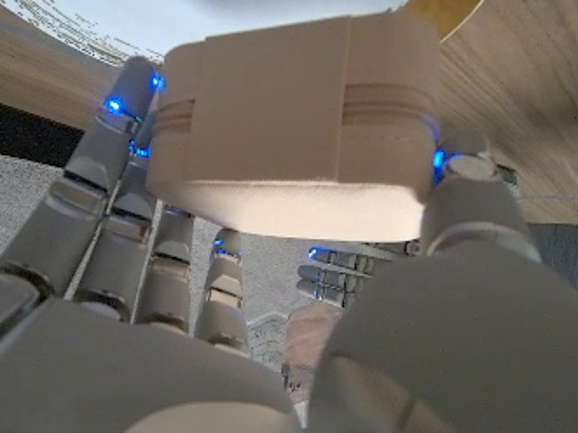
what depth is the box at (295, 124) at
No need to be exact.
Maybe 11 cm.
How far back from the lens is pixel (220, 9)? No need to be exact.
Approximately 23 cm.
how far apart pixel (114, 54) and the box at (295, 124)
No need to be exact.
roughly 22 cm
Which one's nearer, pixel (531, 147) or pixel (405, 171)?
Pixel (405, 171) is the nearer one.
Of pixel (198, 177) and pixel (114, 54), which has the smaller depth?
Pixel (198, 177), it seems.
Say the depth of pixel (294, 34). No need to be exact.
The camera is 11 cm from pixel (294, 34).
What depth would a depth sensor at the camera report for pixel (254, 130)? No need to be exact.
Its depth is about 11 cm.
